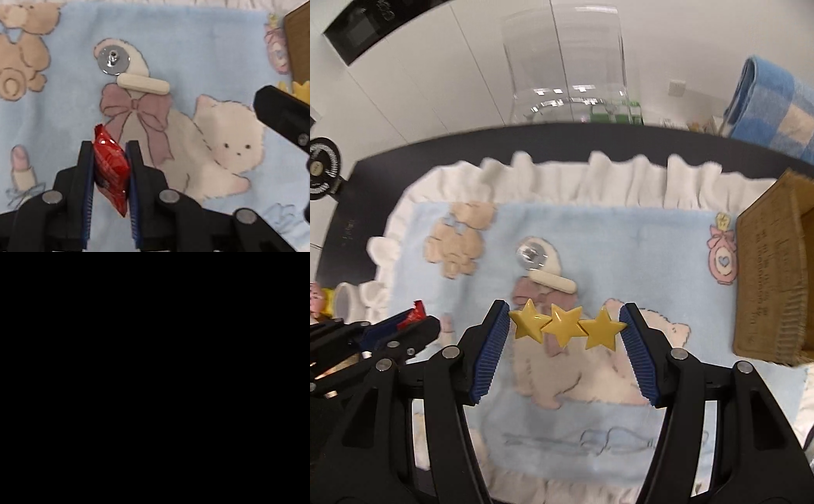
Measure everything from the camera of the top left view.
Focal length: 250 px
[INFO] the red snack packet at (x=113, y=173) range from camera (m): 0.101
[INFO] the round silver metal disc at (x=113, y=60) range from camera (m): 0.290
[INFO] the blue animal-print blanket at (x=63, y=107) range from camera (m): 0.271
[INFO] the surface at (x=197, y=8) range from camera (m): 0.330
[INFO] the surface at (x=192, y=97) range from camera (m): 0.318
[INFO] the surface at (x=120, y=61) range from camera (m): 0.294
